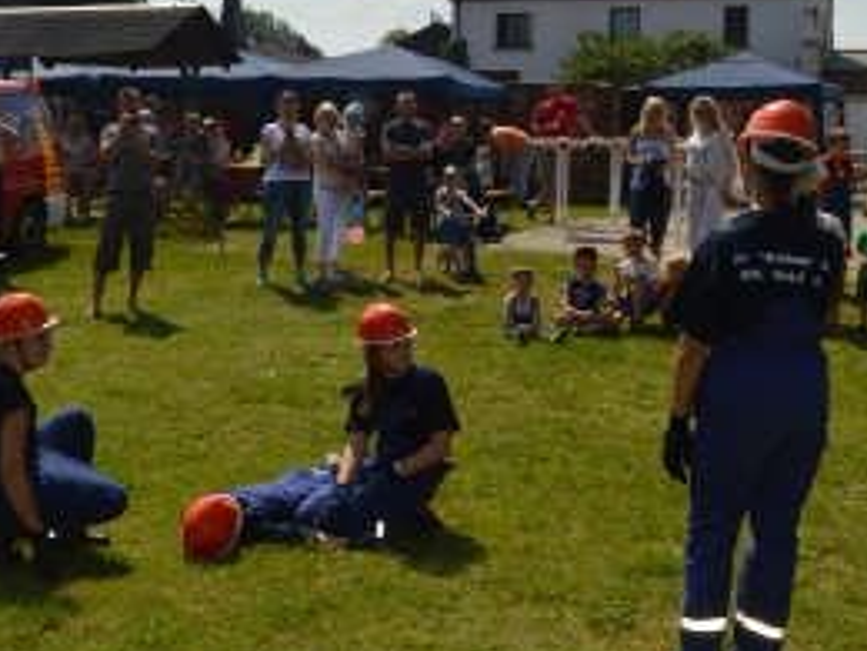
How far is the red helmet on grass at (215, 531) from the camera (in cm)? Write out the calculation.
Endpoints: (211, 493), (211, 561)
Physical size ≈ 28.8 cm
Size in pixels = 561 - 493 = 68 px
Focal length ≈ 1490 px
Distance = focal length × physical size / size in pixels = 1490 × 28.8 / 68 = 631.1 cm
